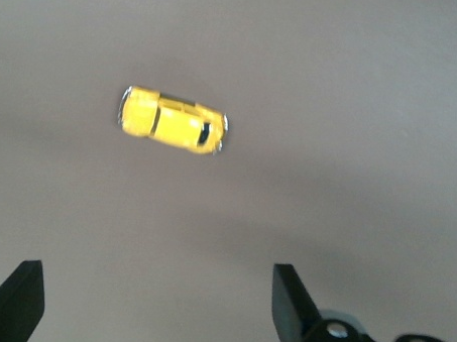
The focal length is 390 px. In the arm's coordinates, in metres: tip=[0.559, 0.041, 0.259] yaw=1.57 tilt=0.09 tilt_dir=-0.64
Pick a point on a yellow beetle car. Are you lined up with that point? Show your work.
Yellow beetle car: at (177, 122)
Spot straight below the gripper: (186, 146)
Error right in the picture ≈ -0.009 m
Error up in the picture ≈ 0.025 m
Picture right, in the arm's axes = (cos(yaw), sin(yaw)) = (cos(1.57), sin(1.57)) = (0.001, 1.000)
Picture up, in the arm's axes = (-sin(yaw), cos(yaw)) = (-1.000, 0.001)
Move = error right · picture right + error up · picture up = -0.009 · (0.001, 1.000) + 0.025 · (-1.000, 0.001) = (-0.025, -0.009) m
Goal = tip + move = (0.559, 0.041) + (-0.025, -0.009) = (0.534, 0.032) m
Length of the move = √((-0.025)² + (-0.009)²) = 0.027 m
Lined up (within 0.02 m)? 0.027 ≥ 0.02, so no
